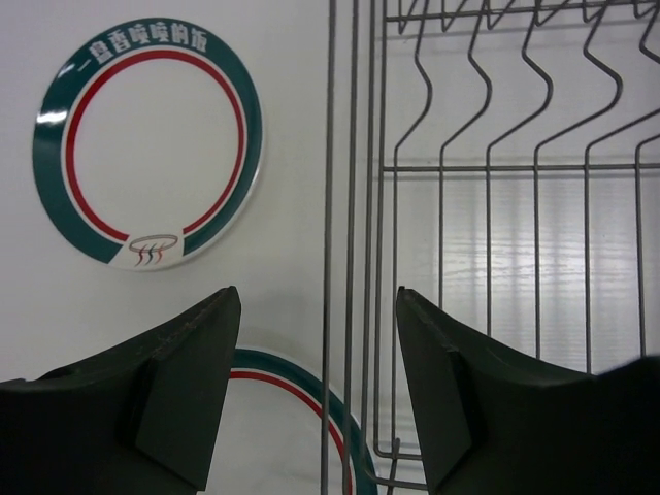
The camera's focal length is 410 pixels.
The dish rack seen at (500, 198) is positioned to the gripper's right.
